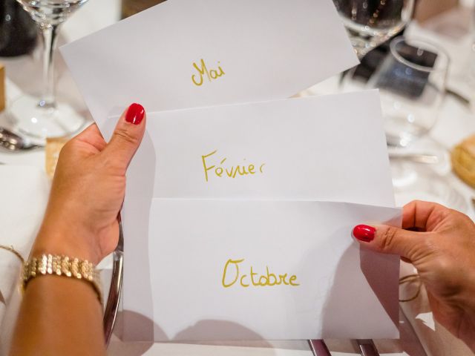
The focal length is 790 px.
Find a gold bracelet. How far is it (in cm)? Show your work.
Location: (61, 270)
Edges: (23, 265), (98, 275)
Size in the image = √((98 - 23)² + (275 - 265)²) = 76 px
Real size ≈ 6.1 cm
Depth = focal length × real size / size in the image = 790 × 6.1 / 76 = 63.4 cm
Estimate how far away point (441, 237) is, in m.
0.693
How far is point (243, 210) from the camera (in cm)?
69.0
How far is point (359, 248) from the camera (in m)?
0.701
